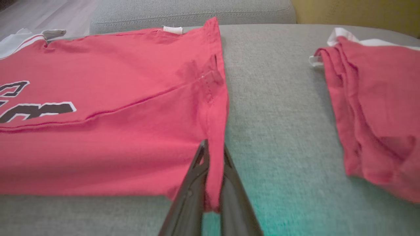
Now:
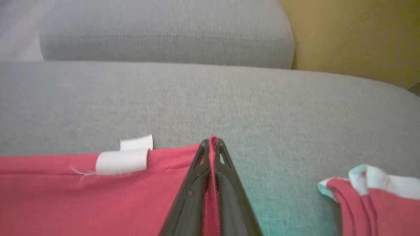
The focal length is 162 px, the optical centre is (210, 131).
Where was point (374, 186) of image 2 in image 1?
[340, 35]
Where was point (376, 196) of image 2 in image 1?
[342, 40]
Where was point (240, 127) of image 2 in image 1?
[251, 43]
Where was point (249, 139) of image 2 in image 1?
[258, 47]
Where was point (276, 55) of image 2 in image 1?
[279, 24]
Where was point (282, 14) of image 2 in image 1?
out of view
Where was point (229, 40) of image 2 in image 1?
[239, 13]
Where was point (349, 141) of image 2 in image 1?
hidden
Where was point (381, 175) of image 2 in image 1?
[345, 31]
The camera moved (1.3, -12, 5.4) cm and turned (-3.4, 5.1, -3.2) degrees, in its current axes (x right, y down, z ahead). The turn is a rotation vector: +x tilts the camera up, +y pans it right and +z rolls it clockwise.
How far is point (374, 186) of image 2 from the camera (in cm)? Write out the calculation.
Match in image 1: (340, 35)
Lens distortion: too large to triangulate
Depth by eye ≈ 9.1 cm
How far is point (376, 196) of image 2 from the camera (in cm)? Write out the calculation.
Match in image 1: (342, 40)
Lens distortion: too large to triangulate
Depth by eye ≈ 8.9 cm
